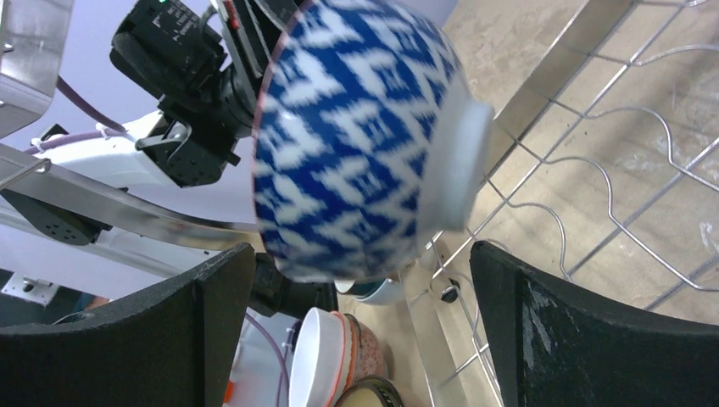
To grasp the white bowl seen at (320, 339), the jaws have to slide left.
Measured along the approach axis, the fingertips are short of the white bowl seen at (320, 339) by 40 millimetres.
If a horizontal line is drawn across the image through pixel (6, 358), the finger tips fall above it.
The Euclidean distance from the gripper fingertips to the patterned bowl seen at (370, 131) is 64 millimetres.
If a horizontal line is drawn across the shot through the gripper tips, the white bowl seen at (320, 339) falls below it.
